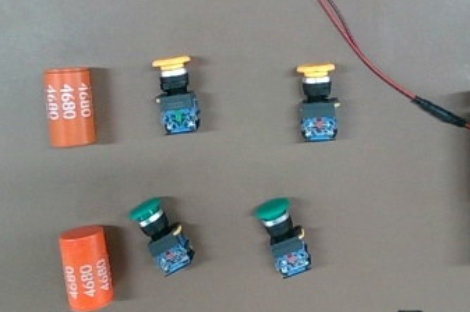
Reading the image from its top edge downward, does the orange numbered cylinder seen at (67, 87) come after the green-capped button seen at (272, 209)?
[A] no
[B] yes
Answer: A
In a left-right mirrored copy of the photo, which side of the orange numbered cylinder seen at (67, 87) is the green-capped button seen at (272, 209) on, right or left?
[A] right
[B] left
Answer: B
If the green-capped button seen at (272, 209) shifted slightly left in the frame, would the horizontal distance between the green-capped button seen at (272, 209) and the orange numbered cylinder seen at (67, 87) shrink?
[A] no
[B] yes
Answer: B
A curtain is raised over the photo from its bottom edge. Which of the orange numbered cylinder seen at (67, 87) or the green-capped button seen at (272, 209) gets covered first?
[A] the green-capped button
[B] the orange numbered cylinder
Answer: A
